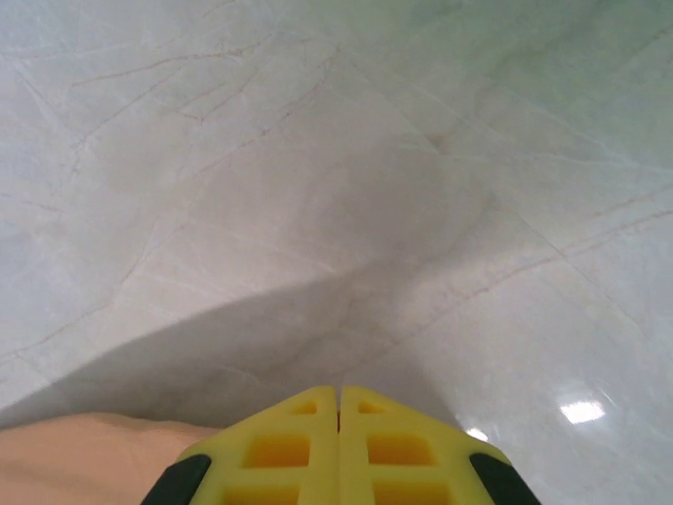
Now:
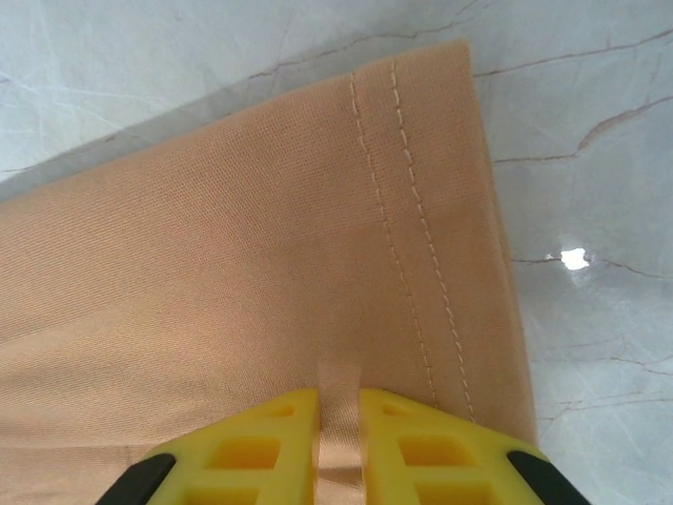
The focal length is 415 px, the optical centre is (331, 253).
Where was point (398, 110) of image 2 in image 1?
out of view
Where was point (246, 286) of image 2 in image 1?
out of view
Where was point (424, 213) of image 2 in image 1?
out of view
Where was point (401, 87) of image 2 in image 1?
out of view
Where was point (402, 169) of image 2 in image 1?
out of view
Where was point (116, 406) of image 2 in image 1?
out of view
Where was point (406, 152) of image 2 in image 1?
out of view
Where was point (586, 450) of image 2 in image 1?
out of view
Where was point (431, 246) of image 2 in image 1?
out of view
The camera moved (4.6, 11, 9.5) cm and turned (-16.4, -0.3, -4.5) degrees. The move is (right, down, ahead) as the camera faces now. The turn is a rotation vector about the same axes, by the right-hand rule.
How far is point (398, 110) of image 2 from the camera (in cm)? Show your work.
Same point in image 1: out of view, so can't triangulate
Depth by eye: about 6.9 cm
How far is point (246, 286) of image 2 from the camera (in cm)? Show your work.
Same point in image 1: out of view, so can't triangulate
Depth by eye: about 8.8 cm
